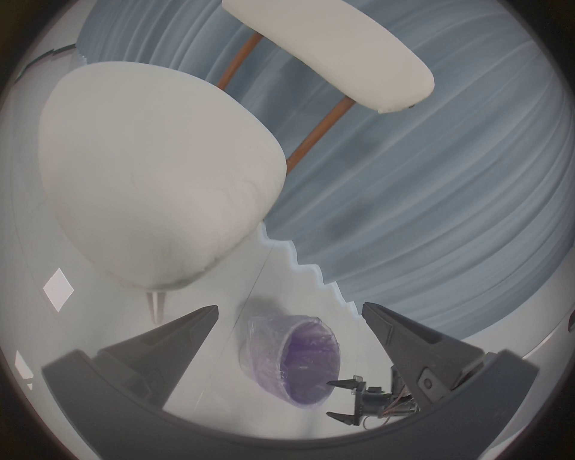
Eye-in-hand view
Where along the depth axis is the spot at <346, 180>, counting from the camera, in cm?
47.0 cm
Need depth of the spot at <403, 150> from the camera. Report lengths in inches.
15.3 in
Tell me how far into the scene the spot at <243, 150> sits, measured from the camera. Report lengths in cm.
17.7 cm
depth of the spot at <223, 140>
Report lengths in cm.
15.9 cm
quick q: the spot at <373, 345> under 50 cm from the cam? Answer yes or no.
no
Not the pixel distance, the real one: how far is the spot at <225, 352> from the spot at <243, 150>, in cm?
52.4 cm
